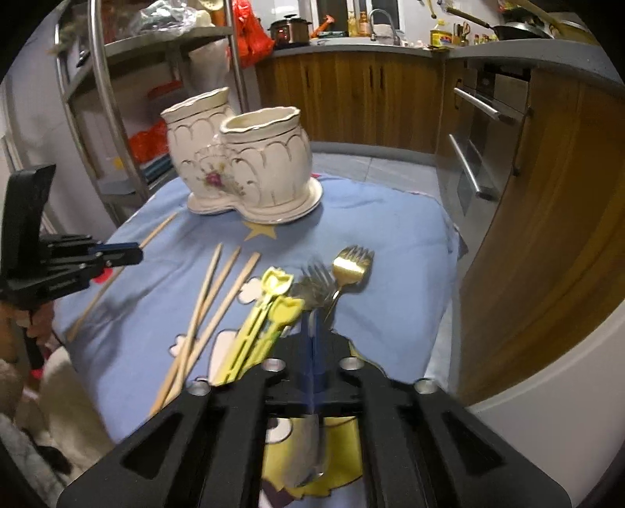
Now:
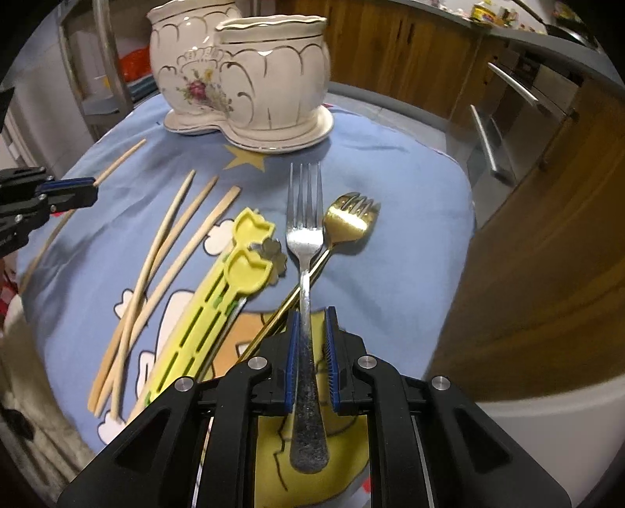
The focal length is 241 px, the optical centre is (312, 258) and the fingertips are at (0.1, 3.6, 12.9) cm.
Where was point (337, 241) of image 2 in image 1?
[344, 284]
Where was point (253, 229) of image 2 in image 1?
[277, 281]
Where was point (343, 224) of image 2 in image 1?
[345, 272]
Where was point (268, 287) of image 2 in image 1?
[300, 319]
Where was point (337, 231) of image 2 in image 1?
[343, 277]
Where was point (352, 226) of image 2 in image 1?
[353, 272]
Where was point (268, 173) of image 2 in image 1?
[279, 239]
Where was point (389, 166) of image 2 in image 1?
[372, 217]
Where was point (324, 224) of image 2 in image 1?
[333, 272]
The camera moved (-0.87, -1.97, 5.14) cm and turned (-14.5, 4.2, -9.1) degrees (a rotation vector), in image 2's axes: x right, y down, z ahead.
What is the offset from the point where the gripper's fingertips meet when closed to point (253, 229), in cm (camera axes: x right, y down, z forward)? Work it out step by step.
In image 1: (277, 281)
Lens distortion: small
Corrected for the turn = (277, 281) rotated by (14.5, -4.2, 9.1) degrees = (260, 212)
Parallax in y = 212 - 229 = -17 px
Pixels from centre = 212 - 258 = -46 px
Depth = (focal length · move down - pixels from centre · move ahead) / parallax = (241 · (-1.97) - (-46) · 5.14) / (-17) = (-474.77 - (-236.44)) / (-17) = -238.33 / (-17) = 14.0 cm
Right of the camera = (x - centre x) · depth / focal length = (253 - 312) · 14.0 / 241 = -3.4 cm
Down from the camera = (y - centre y) · depth / focal length = (229 - 258) · 14.0 / 241 = -1.7 cm
From the fingertips = (right, down, depth) - fingertips = (-3.4, -1.7, 14.0) - (0.1, 3.6, 12.9) = (-3.5, -5.3, 1.1) cm
Would the fingertips close on that exact spot? no
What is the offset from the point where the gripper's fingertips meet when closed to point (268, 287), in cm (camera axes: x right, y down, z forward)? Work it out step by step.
In image 1: (300, 319)
Lens distortion: small
Corrected for the turn = (300, 319) rotated by (14.5, -4.2, 9.1) degrees = (278, 253)
Parallax in y = 253 - 287 = -34 px
Pixels from centre = 253 - 258 = -5 px
Depth = (focal length · move down - pixels from centre · move ahead) / parallax = (241 · (-1.97) - (-5) · 5.14) / (-34) = (-474.77 - (-25.7)) / (-34) = -449.07 / (-34) = 13.2 cm
Right of the camera = (x - centre x) · depth / focal length = (268 - 312) · 13.2 / 241 = -2.4 cm
Down from the camera = (y - centre y) · depth / focal length = (287 - 258) · 13.2 / 241 = 1.6 cm
From the fingertips = (right, down, depth) - fingertips = (-2.4, 1.6, 13.2) - (0.1, 3.6, 12.9) = (-2.5, -2.0, 0.3) cm
Would the fingertips close on that exact spot? no
